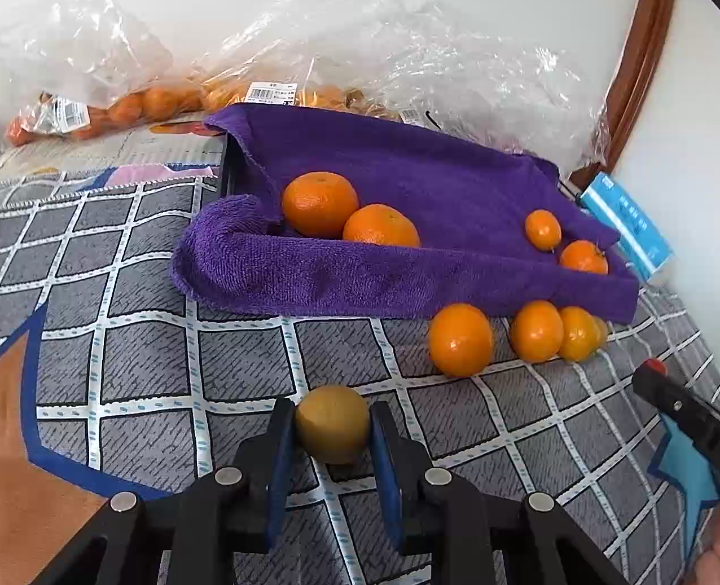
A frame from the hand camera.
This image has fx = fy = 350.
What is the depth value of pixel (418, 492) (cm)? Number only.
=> 7.1
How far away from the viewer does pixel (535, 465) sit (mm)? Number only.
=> 128
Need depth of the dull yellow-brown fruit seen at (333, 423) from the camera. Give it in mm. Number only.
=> 101
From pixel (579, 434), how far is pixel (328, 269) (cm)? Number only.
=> 15.6
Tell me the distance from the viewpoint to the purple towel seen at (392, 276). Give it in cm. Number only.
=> 15.2
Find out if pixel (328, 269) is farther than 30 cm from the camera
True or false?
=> False.
